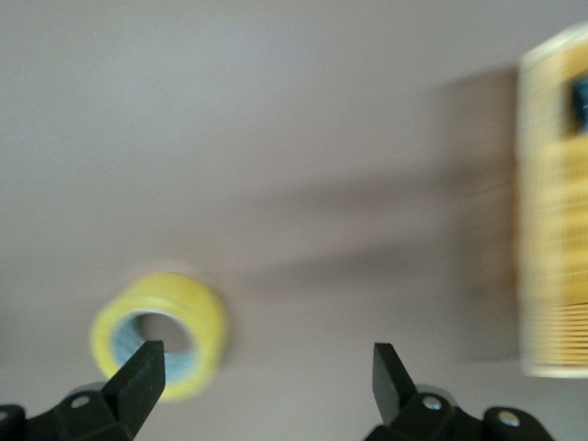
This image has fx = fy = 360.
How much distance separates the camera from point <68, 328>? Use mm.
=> 365
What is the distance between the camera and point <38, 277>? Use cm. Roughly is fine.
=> 35
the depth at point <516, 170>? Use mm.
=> 316
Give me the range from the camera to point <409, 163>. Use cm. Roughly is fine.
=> 32
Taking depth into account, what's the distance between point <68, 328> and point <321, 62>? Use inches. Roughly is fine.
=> 14
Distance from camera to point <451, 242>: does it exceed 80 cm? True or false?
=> false
